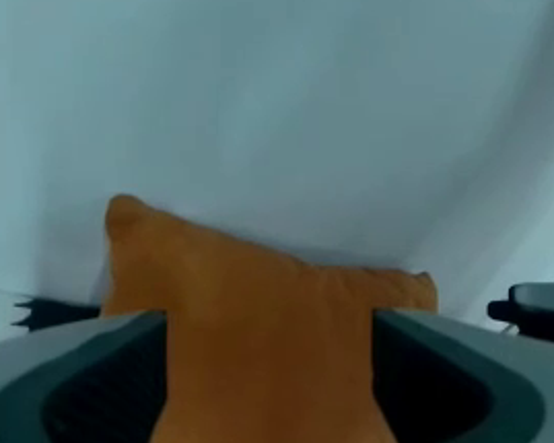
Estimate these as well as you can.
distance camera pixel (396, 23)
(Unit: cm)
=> 17.1
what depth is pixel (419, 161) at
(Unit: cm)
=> 27.2
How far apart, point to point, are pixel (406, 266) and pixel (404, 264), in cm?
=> 1.0
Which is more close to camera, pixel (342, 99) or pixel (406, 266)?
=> pixel (342, 99)
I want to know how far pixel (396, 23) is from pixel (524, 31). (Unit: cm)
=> 15.7
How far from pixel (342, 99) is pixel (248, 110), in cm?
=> 6.7
